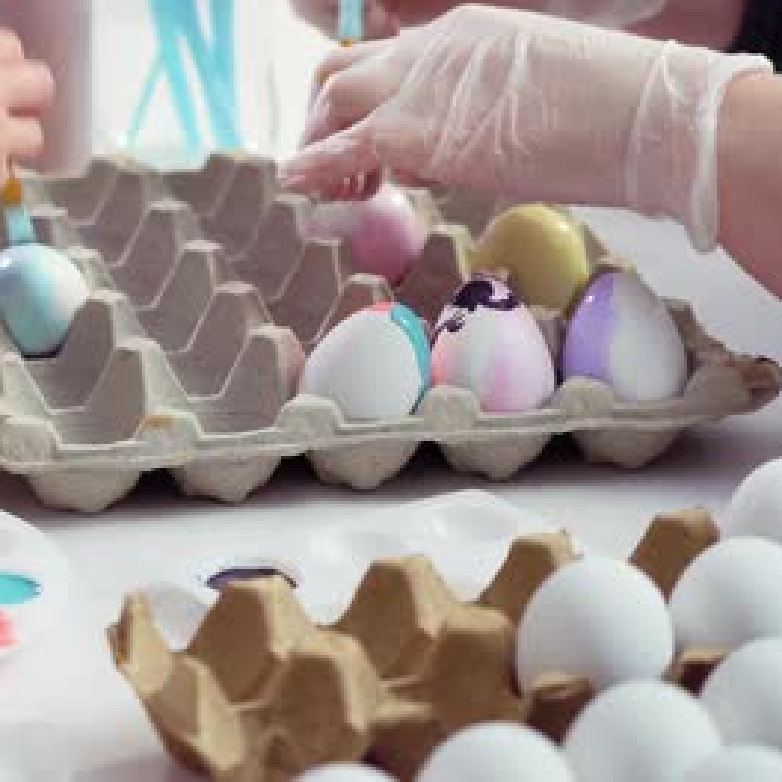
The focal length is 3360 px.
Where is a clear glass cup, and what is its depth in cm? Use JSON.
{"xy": [199, 28], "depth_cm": 151.2}
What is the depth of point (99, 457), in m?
1.119
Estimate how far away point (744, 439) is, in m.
1.196
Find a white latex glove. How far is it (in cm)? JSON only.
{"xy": [525, 114], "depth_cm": 125.7}
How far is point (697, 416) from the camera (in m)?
1.166
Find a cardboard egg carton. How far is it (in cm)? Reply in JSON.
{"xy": [223, 351], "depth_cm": 120.0}
